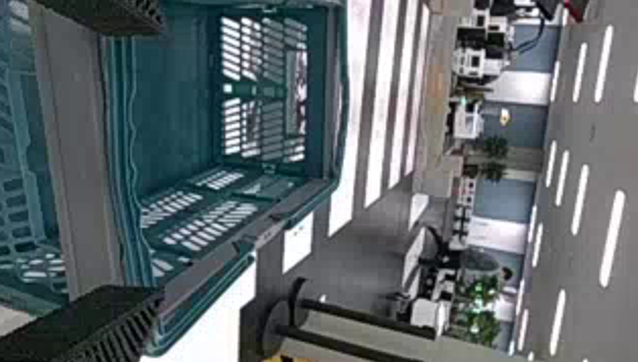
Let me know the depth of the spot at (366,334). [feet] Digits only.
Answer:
10.1
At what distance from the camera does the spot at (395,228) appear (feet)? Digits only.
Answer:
19.0
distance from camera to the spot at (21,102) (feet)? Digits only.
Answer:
0.7
